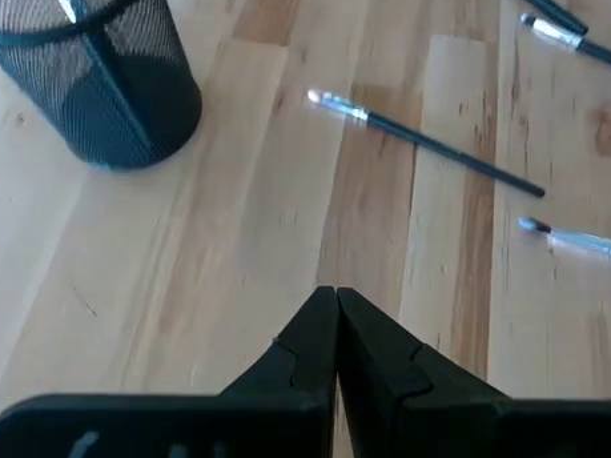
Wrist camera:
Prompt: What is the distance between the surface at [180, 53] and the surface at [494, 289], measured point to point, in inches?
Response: 7.7 in

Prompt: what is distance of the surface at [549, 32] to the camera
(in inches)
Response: 11.0 in

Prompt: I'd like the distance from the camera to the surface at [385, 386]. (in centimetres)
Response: 6.5 cm

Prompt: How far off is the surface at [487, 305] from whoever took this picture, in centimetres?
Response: 21.1 cm

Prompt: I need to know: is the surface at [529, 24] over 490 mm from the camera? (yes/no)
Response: no

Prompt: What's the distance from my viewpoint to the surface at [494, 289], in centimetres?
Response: 21.4 cm

